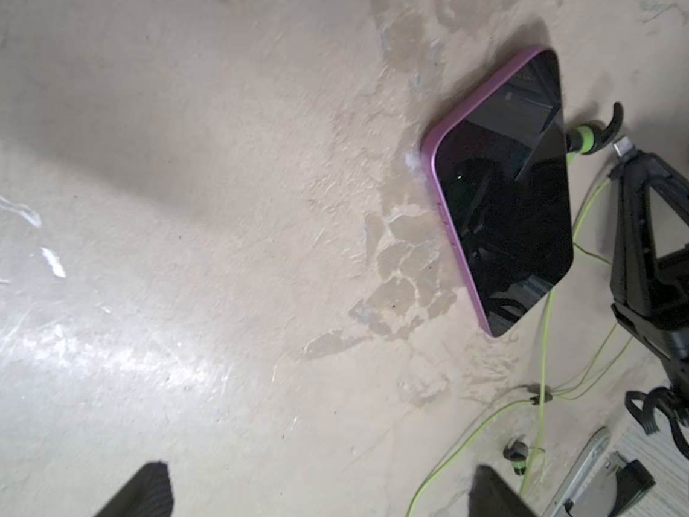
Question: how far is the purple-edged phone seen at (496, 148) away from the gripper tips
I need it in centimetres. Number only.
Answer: 15

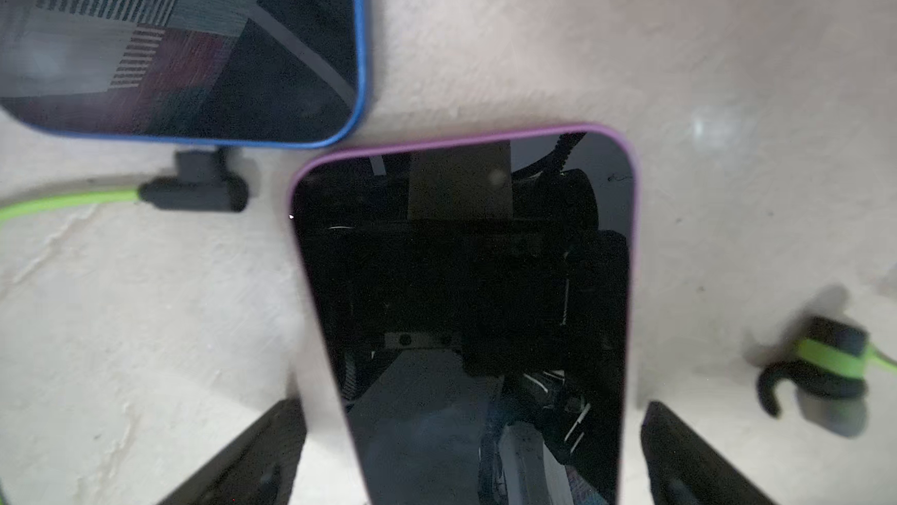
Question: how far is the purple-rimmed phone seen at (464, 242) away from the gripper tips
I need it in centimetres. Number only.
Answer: 5

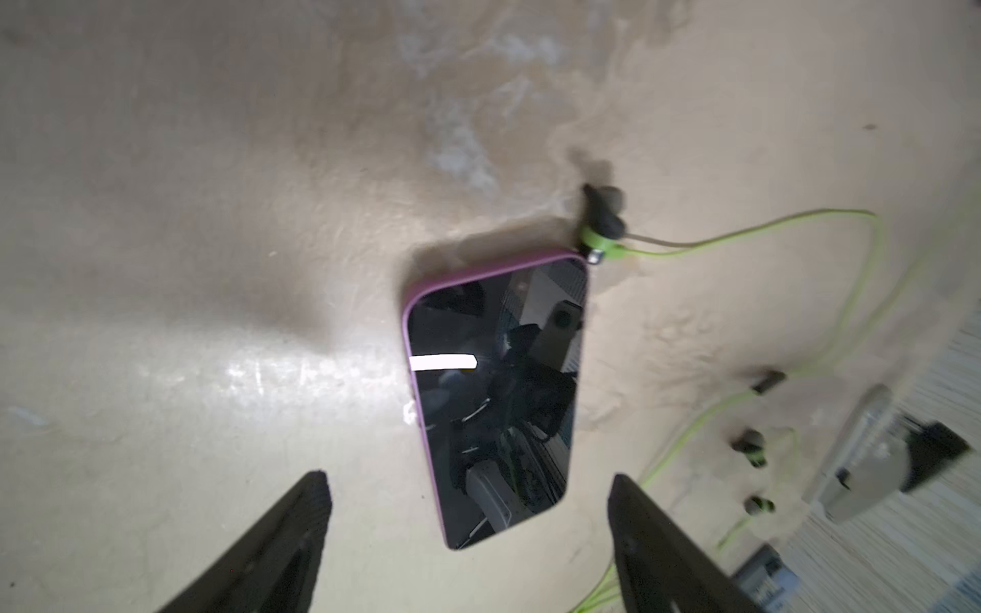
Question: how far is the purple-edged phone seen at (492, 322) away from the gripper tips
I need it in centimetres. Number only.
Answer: 5

